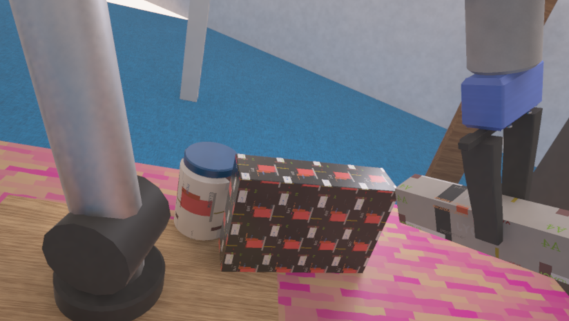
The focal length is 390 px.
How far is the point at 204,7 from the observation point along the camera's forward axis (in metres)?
2.358

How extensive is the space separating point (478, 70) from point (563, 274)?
0.182 metres

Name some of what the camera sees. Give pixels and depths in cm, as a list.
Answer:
- jar (203,189): 54.4 cm
- box (302,216): 52.7 cm

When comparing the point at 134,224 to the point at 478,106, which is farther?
the point at 134,224

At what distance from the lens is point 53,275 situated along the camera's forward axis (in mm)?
448

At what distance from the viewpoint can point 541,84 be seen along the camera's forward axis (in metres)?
0.322

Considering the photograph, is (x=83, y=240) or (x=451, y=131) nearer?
(x=83, y=240)

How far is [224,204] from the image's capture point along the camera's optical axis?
22.50 inches

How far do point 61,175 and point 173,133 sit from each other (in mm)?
1892

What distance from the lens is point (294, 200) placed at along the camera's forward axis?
1.675 ft

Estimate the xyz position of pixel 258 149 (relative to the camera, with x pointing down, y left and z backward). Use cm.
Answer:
(-6.2, 15.2, -228.4)

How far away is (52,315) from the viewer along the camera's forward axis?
0.441 metres

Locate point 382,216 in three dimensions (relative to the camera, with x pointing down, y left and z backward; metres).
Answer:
(0.081, -0.140, -0.558)

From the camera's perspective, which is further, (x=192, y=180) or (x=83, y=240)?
(x=192, y=180)

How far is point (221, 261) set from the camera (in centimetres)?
55.7

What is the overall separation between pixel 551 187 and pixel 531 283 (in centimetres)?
19.7

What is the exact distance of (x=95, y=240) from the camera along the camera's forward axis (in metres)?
0.386

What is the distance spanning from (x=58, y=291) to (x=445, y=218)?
0.425 metres
